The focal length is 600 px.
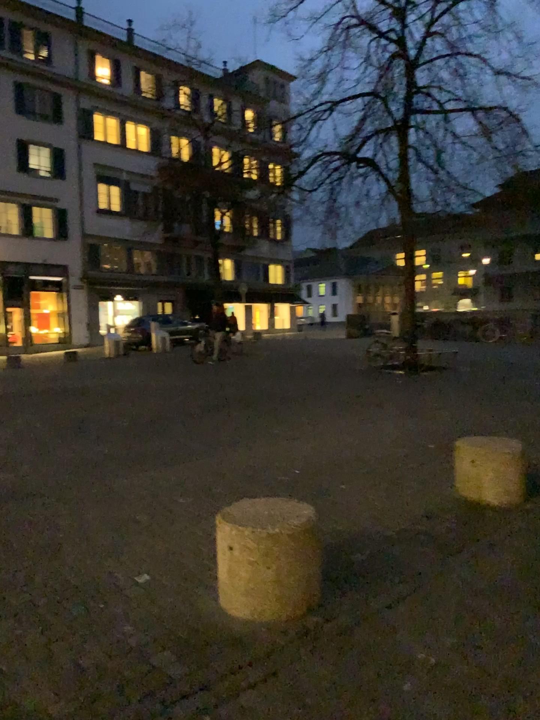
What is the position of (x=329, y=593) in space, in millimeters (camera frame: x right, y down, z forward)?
(289, 1159, 2867)

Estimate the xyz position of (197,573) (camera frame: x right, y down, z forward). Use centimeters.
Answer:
(-37, 114, 308)

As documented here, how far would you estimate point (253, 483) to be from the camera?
4613 mm

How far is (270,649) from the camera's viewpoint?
238cm

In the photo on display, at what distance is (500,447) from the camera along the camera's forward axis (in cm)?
435

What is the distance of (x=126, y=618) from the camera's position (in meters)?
2.63

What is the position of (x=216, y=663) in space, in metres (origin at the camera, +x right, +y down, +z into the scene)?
(-0.20, 1.19, 2.28)

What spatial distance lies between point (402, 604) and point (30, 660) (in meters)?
1.60

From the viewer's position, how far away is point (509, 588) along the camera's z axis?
2.93m

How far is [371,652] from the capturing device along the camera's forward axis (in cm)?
235

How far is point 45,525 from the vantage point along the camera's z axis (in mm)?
3801

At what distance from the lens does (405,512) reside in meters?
4.02

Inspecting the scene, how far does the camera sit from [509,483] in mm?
4285

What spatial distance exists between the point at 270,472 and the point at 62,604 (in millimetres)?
2335

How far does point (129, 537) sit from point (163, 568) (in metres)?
0.52
